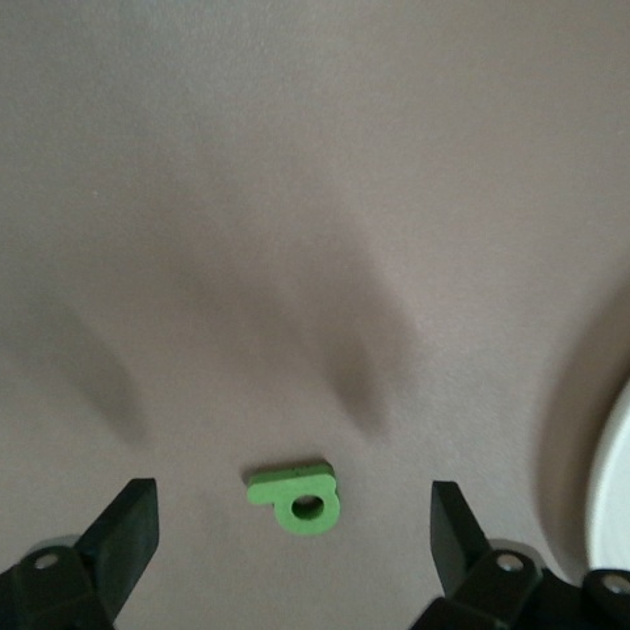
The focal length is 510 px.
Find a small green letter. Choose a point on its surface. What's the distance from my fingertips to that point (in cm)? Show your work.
Where the fingertips would meet: pixel (293, 512), depth ≈ 16.4 cm
Small green letter: pixel (295, 496), depth ≈ 17.8 cm
Ahead = object depth - fingertip depth = 17.8 - 16.4 = 1.4 cm
Right of the fingertips ≈ 0.0 cm
Down from the fingertips ≈ -0.1 cm
Total distance = sqrt(ahead^2 + right^2 + down^2) = sqrt(1.4^2 + 0.0^2 + (-0.1)^2) = 1.4 cm
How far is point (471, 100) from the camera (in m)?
0.16
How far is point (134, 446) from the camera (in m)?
0.17
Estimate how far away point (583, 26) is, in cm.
15.5
